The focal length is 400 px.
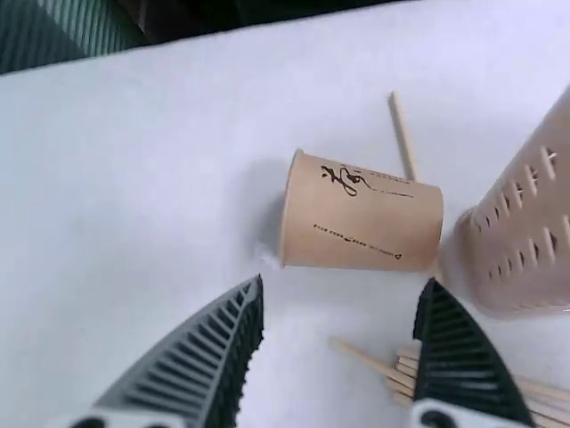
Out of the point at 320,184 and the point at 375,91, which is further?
the point at 375,91

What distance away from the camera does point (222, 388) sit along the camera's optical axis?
93mm

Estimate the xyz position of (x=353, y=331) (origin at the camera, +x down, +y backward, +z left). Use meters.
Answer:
(0.070, -0.235, -0.045)

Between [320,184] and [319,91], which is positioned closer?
[320,184]

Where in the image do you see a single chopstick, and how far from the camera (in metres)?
(401, 134), 0.261 metres

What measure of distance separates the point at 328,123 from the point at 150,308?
165mm

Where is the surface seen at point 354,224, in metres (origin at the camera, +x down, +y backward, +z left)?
(0.007, -0.203, -0.040)

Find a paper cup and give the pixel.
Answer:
(361, 218)

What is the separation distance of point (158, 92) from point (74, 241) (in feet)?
0.39

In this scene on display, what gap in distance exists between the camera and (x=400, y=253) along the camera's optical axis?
0.21m

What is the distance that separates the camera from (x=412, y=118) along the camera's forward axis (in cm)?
26.2

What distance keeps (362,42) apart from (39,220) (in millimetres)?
251

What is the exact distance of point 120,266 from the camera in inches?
10.40

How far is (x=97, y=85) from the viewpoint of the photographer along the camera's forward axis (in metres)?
0.29

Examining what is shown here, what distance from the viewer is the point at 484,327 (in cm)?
22.7

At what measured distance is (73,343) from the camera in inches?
10.15

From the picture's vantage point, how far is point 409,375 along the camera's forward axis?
22.3 centimetres

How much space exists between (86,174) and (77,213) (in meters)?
0.03
